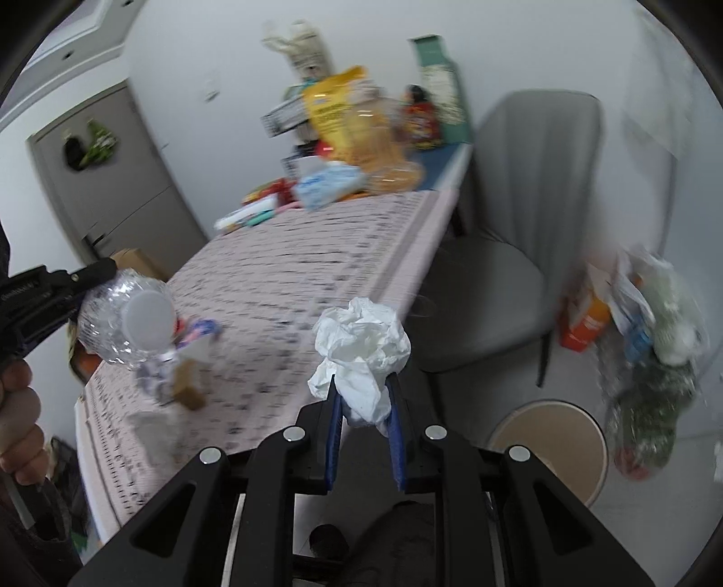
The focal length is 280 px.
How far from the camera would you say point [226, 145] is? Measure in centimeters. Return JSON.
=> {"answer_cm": 112.8}
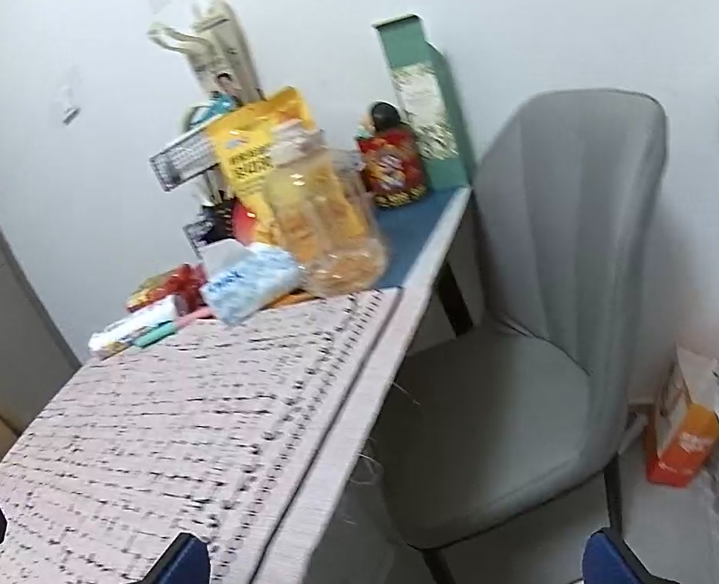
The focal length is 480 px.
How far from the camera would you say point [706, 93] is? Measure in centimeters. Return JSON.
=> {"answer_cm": 66.5}
